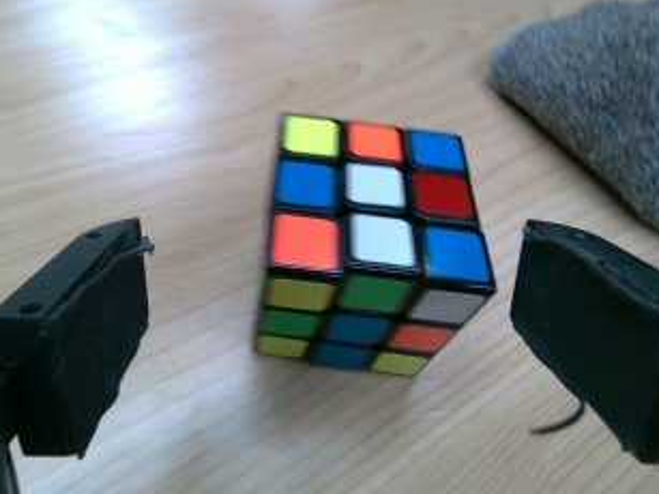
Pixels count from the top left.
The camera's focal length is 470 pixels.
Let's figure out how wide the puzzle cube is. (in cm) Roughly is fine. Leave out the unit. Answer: 5
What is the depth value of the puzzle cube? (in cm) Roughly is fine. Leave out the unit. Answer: 11
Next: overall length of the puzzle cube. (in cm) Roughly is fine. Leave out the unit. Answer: 8
